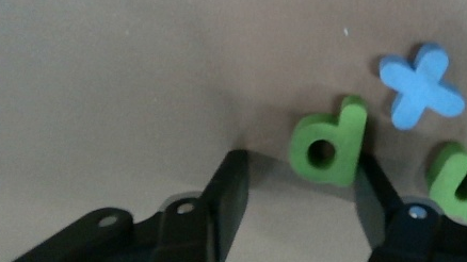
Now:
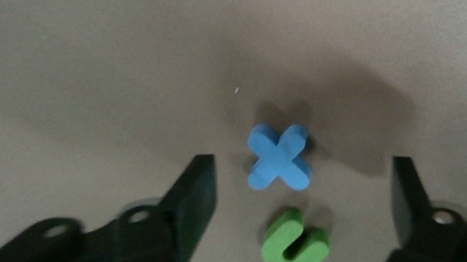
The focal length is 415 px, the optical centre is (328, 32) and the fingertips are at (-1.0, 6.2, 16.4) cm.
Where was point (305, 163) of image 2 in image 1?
[453, 82]
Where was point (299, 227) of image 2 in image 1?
[466, 159]
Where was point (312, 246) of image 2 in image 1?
out of view
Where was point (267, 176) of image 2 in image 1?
[413, 110]
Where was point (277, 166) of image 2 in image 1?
[422, 95]
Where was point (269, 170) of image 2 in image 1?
[414, 103]
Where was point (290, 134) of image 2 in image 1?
[427, 53]
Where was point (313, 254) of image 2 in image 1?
out of view
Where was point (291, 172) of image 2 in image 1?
[440, 97]
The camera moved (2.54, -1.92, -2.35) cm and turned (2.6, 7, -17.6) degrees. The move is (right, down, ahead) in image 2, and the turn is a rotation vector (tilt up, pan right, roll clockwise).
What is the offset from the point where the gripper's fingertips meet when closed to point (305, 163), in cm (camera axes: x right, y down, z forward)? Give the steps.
In image 1: (453, 82)
Lens distortion: small
Corrected for the turn = (453, 82) rotated by (-2.6, -7, 17.6) degrees = (378, 127)
Shift in x = 378 - 305 = 73 px
Pixels from centre = 378 - 328 = 50 px
Depth = (focal length * move right - pixels from centre * move ahead) / shift = (415 * 2.54 - 50 * (-2.35)) / 73 = (1054.1 - (-117.5)) / 73 = 1171.6 / 73 = 16.0 cm
Right of the camera = (x - centre x) * depth / focal length = (305 - 328) * 16.0 / 415 = -0.9 cm
Down from the camera = (y - centre y) * depth / focal length = (163 - 32) * 16.0 / 415 = 5.1 cm
From the fingertips = (right, down, depth) - fingertips = (-0.9, 5.1, 16.0) - (-1.0, 6.2, 16.4) = (0.1, -1.1, -0.4) cm
Would the fingertips close on that exact spot? maybe
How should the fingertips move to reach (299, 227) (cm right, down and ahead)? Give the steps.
In image 1: (466, 159)
Lens distortion: small
Corrected for the turn = (466, 159) rotated by (-2.6, -7, 17.6) degrees = (368, 204)
Shift in x = 368 - 299 = 69 px
Pixels from centre = 368 - 328 = 40 px
Depth = (focal length * move right - pixels from centre * move ahead) / shift = (415 * 2.54 - 40 * (-2.35)) / 69 = (1054.1 - (-94)) / 69 = 1148.1 / 69 = 16.6 cm
Right of the camera = (x - centre x) * depth / focal length = (299 - 328) * 16.6 / 415 = -1.2 cm
Down from the camera = (y - centre y) * depth / focal length = (227 - 32) * 16.6 / 415 = 7.8 cm
From the fingertips = (right, down, depth) - fingertips = (-1.2, 7.8, 16.6) - (-1.0, 6.2, 16.4) = (-0.2, 1.6, 0.2) cm
Would the fingertips close on that exact spot? maybe
